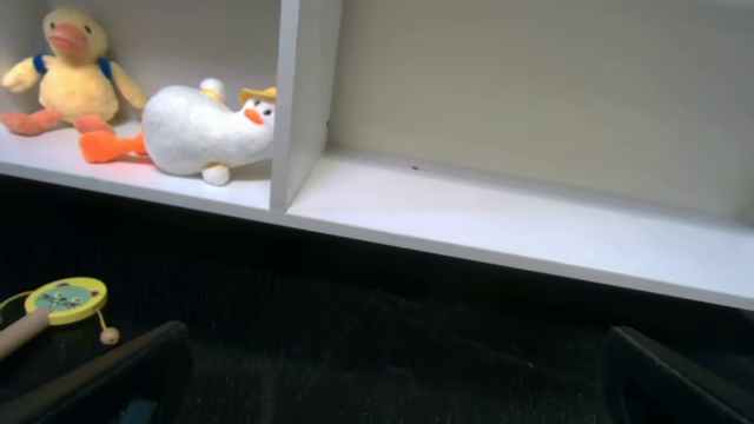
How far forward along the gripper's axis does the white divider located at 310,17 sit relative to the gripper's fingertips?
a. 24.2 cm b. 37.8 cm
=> a.
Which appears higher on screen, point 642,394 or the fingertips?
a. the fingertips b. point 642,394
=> a.
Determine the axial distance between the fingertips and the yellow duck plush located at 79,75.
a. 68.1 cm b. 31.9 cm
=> b.
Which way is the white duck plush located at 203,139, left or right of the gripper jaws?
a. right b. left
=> b.
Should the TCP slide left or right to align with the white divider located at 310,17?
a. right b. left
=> b.
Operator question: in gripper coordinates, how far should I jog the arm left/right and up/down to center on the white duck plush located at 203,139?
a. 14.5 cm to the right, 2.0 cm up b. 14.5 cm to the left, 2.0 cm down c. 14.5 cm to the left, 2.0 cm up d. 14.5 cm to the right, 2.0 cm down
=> b.
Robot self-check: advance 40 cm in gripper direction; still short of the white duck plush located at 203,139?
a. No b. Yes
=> a.
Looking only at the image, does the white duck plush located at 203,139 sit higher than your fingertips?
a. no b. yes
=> b.
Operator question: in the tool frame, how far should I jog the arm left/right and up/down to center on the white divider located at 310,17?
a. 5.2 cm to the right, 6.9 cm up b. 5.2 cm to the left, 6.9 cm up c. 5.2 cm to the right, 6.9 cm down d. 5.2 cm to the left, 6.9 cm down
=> b.
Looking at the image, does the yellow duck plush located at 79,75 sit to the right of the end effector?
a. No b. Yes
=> a.
